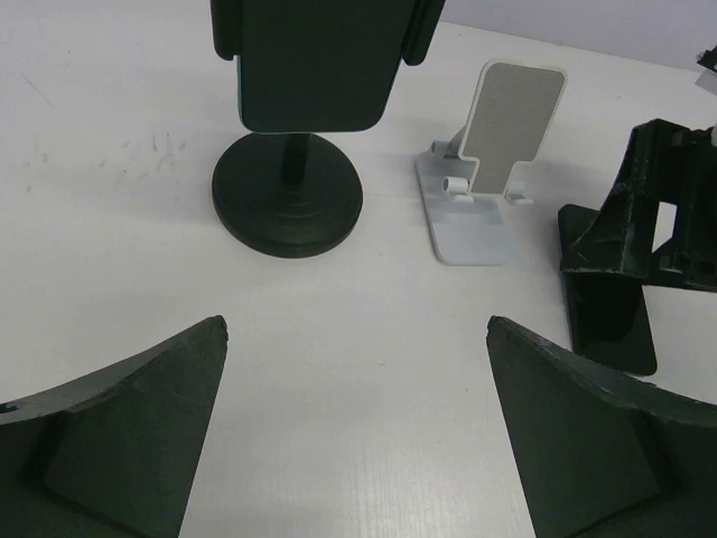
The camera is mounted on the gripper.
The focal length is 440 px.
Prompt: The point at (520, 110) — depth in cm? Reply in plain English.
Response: In this image, the depth of the point at (520, 110) is roughly 29.4 cm.

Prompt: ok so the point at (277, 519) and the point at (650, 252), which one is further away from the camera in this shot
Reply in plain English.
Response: For the point at (277, 519) versus the point at (650, 252), the deeper object is the point at (650, 252).

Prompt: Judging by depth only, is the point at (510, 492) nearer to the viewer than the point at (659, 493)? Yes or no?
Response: no

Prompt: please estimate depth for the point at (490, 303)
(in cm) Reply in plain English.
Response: The distance from the camera to the point at (490, 303) is 33.6 cm.

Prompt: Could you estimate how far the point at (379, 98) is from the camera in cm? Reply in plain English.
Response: Looking through the camera, the point at (379, 98) is about 20.8 cm away.

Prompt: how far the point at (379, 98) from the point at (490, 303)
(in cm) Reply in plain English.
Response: Straight-line distance, the point at (379, 98) to the point at (490, 303): 18.9 cm.

